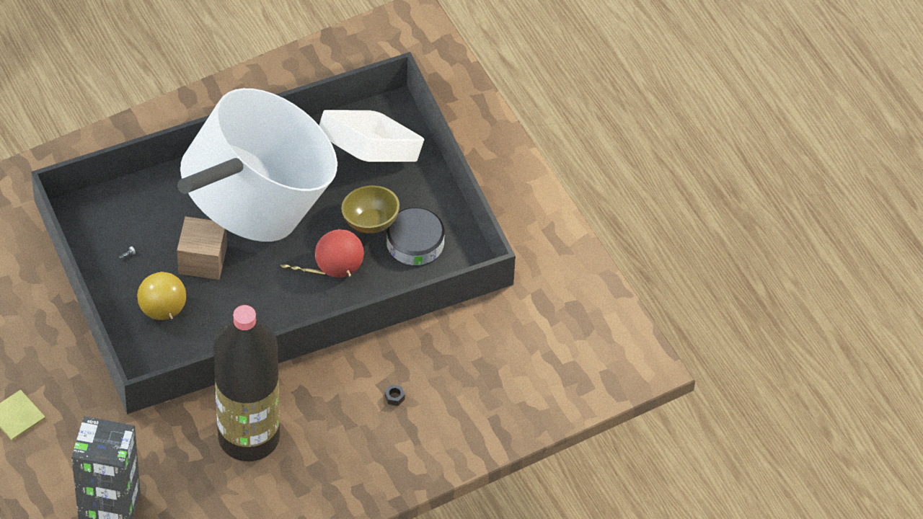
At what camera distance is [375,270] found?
5.50 m

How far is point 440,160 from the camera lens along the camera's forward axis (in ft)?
18.43

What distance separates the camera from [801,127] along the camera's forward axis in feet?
21.25

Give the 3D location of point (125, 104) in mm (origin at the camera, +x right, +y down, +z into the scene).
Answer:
(-579, -266, 6465)

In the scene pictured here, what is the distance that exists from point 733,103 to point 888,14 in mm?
346

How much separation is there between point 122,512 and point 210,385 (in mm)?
274

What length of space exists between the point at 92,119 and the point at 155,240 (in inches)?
38.02

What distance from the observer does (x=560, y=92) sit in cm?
650.6

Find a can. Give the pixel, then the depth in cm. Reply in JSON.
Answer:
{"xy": [415, 236], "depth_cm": 549.5}

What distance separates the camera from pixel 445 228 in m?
5.55

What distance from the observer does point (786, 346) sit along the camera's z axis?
6.22 meters

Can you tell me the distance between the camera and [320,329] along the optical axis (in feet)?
17.66

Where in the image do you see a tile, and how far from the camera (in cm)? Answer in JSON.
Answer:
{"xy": [19, 415], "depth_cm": 534.2}

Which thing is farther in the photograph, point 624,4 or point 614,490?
point 624,4

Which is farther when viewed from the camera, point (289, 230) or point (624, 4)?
point (624, 4)

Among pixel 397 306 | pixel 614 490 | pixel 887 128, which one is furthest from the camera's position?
pixel 887 128

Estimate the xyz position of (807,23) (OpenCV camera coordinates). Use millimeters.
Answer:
(608, -415, 6606)

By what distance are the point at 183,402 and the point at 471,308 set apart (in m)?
0.44

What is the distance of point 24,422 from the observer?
533.5 cm
